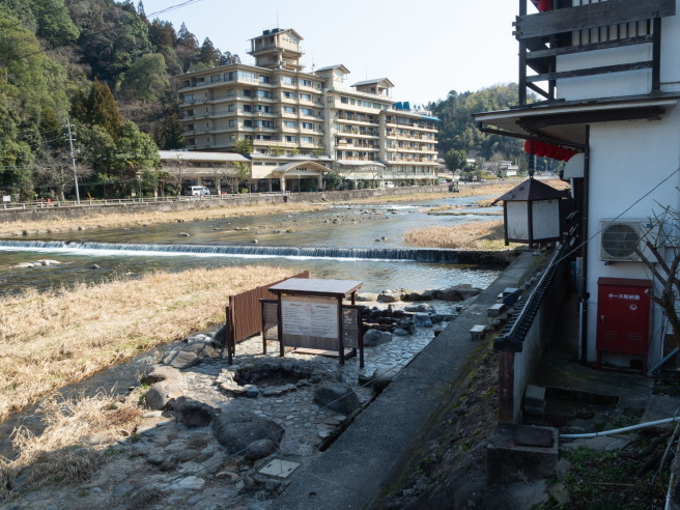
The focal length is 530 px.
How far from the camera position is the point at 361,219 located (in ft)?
148

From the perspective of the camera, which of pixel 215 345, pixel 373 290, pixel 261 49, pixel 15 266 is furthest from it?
pixel 261 49

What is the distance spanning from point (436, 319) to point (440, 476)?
809cm

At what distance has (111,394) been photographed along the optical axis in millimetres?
8804

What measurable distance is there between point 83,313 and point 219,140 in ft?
202

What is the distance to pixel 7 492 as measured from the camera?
5.68 m

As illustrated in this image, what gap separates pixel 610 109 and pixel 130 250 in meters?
28.1

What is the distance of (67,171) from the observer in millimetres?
47383

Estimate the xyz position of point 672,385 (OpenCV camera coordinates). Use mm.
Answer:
(3417, 1339, 5422)

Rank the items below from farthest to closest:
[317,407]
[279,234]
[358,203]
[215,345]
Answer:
1. [358,203]
2. [279,234]
3. [215,345]
4. [317,407]

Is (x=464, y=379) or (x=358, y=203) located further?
(x=358, y=203)

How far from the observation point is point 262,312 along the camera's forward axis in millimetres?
9971

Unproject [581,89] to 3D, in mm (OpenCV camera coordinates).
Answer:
(2928, -2009, 6413)

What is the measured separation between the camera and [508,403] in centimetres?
423

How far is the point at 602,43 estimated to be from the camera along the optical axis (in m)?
6.07

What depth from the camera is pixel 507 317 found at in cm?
885

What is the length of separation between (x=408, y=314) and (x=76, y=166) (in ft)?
145

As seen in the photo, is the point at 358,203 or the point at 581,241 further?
the point at 358,203

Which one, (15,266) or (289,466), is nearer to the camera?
(289,466)

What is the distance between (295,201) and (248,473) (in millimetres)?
57678

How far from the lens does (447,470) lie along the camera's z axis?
4377 millimetres

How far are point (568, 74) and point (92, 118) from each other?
53.0m

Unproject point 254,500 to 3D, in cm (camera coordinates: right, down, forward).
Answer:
(-87, 250, 534)
